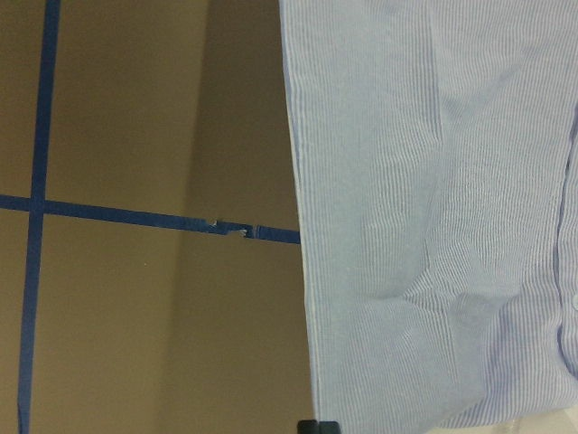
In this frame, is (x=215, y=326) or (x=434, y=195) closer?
(x=434, y=195)

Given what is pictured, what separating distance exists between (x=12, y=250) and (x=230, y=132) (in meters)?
0.180

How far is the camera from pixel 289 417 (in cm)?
33.8

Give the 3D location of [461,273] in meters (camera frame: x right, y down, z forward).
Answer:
(0.118, 0.037, 0.288)

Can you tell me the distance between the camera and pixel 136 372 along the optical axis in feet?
1.062

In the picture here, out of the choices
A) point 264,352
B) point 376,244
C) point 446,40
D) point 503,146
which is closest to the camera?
point 376,244

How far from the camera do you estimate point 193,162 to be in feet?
1.000

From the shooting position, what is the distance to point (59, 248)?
0.307m

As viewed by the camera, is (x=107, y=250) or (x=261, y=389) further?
(x=261, y=389)

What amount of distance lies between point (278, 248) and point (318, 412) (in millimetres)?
155

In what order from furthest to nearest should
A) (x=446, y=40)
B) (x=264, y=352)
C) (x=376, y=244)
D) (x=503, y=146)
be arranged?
(x=264, y=352), (x=503, y=146), (x=446, y=40), (x=376, y=244)

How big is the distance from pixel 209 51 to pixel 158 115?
0.058m

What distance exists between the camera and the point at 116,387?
324mm

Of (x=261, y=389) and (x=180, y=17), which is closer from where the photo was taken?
(x=180, y=17)

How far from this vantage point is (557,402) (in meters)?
0.295

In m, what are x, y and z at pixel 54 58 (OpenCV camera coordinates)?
(-0.162, -0.111, 0.289)

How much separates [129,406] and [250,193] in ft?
0.626

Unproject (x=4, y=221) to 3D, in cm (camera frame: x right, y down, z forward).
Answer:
(-20.5, 0.1, 30.1)

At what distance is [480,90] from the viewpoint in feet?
0.956

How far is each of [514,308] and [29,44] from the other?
1.268ft

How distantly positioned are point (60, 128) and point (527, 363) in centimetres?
36.5

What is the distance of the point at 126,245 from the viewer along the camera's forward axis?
1.018ft

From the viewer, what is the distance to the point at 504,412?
0.284 meters
